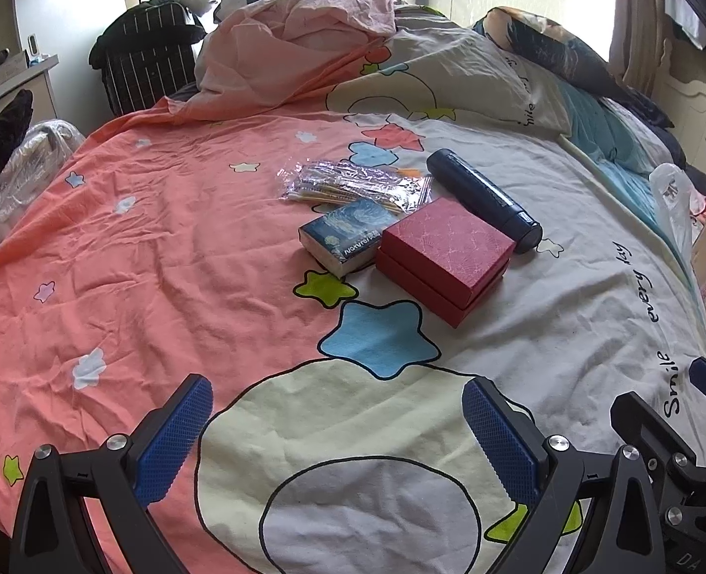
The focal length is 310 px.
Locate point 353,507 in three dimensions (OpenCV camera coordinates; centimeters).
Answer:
(0.1, 10.4, 11.6)

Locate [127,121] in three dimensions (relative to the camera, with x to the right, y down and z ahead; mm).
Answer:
(-402, -304, 376)

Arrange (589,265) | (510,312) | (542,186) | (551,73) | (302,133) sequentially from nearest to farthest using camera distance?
(510,312), (589,265), (542,186), (302,133), (551,73)

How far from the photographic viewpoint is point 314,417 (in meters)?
0.147

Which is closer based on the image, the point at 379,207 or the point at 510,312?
the point at 510,312

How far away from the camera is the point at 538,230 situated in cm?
21.5

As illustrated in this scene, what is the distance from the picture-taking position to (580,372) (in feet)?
0.515

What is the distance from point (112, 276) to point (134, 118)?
0.392 metres

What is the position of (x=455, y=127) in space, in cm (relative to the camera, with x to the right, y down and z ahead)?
(15.8, -24.2, 40.0)

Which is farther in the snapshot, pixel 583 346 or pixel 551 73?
pixel 551 73

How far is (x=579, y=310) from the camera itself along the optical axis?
0.188 meters

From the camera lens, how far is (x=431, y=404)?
0.496ft

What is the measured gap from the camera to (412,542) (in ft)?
0.341

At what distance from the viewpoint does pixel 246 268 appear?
0.207 meters

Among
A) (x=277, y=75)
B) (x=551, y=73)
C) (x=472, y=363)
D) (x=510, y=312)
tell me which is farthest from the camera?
(x=551, y=73)

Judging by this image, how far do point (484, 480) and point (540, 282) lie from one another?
0.153 m

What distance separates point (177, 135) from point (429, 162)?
39.6 centimetres

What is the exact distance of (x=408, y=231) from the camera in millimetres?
184

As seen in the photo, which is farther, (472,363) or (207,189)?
(207,189)

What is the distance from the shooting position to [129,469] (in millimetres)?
52

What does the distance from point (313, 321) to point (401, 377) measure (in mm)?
63

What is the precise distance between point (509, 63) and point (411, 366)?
63.1 centimetres

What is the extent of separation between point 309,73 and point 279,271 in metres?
0.391
